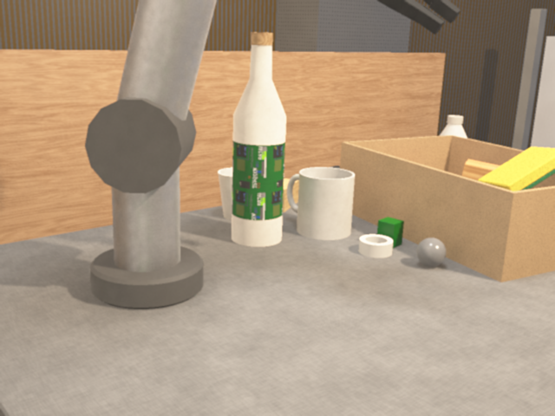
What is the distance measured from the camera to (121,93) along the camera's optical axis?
2.213 ft

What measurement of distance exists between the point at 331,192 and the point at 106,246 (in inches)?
13.25

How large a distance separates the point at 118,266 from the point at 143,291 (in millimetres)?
56

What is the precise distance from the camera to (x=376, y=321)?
691 millimetres

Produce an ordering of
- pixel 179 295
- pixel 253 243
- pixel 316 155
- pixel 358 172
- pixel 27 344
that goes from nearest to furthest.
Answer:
pixel 27 344
pixel 179 295
pixel 253 243
pixel 358 172
pixel 316 155

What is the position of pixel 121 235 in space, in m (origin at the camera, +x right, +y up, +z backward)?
(-0.176, -0.031, -0.709)

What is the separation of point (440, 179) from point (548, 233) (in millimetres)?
160

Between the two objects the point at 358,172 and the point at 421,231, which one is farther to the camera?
the point at 358,172

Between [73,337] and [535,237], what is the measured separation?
1.919 feet

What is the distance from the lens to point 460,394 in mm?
557

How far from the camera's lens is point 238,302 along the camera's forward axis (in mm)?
727

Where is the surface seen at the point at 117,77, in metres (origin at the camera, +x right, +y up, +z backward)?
(-0.334, 0.272, -1.311)

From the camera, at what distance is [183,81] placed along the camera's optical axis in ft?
2.194

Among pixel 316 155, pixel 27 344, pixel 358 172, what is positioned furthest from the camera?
pixel 316 155

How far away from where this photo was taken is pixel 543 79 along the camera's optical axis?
5.681 feet

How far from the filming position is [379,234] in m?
0.937

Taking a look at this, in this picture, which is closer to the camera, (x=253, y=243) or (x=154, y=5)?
(x=154, y=5)

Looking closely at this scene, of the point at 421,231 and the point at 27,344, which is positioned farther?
the point at 421,231

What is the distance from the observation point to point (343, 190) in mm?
943

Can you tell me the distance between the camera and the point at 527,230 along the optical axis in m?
0.814

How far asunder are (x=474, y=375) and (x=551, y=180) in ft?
1.809

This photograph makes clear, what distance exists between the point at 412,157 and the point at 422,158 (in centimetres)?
2.6

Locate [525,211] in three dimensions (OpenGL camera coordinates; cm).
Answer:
(31.7, -0.4, -80.2)
